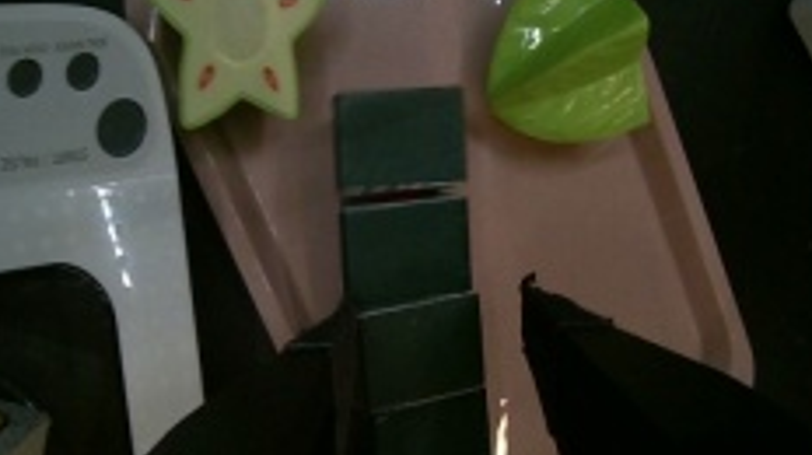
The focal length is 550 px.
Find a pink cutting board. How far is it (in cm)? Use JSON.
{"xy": [652, 274], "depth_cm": 20.5}
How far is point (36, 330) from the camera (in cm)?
14.5
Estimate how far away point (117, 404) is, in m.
0.15
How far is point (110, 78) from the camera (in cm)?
14.9
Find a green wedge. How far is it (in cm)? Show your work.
Pixel: (572, 50)
Edges: (498, 33), (649, 33)
Apparent size = 649 − 498 = 151 px
Real size ≈ 4.3 cm
Distance from the camera = focal length × real size / apparent size = 550 × 4.3 / 151 = 15.7 cm
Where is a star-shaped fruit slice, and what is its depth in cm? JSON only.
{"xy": [229, 22], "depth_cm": 14.8}
